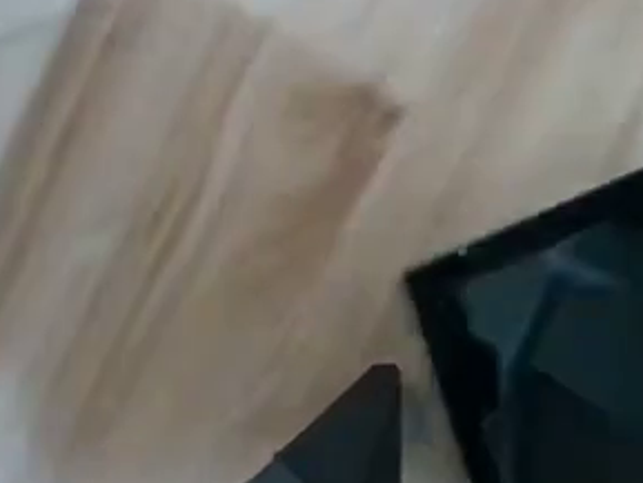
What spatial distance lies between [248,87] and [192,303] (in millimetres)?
31

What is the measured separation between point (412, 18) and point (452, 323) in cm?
4.6

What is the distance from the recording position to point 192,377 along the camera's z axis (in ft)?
0.342

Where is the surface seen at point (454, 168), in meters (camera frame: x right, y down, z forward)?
(0.021, -0.011, 0.111)

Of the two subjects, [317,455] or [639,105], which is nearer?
[317,455]

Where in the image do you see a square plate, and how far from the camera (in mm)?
(641,319), 118 mm

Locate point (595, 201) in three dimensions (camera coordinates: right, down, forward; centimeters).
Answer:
(4.5, -0.7, 11.6)

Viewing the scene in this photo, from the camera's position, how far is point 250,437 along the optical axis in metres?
0.108

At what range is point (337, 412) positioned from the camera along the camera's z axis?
0.085 meters

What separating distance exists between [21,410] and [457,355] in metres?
0.062

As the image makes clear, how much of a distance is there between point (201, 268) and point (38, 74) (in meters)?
0.031

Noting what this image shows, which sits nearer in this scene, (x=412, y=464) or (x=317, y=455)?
(x=317, y=455)

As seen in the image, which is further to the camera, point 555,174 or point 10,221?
point 555,174

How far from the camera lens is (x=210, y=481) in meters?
0.107

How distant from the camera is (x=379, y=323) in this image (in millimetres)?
111

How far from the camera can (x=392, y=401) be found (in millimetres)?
91

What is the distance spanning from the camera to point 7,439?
0.098 meters

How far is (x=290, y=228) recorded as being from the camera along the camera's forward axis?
0.345 feet
